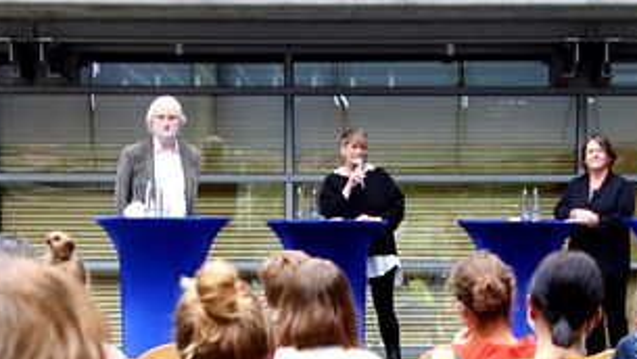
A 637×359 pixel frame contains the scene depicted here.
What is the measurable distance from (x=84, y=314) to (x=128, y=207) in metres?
6.55

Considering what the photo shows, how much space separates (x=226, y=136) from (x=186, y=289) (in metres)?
9.30

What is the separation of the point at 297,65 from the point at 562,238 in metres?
4.35

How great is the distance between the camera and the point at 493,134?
39.7 ft

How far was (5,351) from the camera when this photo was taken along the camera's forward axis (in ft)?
4.30

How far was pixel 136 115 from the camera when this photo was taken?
1218cm

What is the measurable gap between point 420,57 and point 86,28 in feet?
9.35

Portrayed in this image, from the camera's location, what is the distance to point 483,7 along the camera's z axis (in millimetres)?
10795

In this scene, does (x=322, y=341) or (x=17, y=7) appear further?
(x=17, y=7)

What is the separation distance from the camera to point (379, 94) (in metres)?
12.2

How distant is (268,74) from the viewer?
12.2 meters

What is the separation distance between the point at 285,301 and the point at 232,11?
7.21 m

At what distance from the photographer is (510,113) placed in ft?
39.6

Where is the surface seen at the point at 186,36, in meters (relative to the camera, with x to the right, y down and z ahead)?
(-1.10, -1.20, 11.83)

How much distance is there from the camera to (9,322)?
133 cm

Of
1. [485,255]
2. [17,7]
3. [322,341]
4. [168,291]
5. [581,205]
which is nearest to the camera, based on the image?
[322,341]

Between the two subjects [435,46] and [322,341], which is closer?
[322,341]

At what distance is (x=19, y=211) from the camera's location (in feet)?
40.1

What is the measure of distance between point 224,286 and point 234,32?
358 inches

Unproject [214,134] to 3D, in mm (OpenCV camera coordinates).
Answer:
(-906, -389, 12208)

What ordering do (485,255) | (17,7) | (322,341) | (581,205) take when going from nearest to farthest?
(322,341), (485,255), (581,205), (17,7)

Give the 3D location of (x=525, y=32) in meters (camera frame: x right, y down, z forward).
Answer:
(1.74, -1.24, 11.50)

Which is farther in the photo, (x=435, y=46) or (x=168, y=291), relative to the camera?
(x=435, y=46)
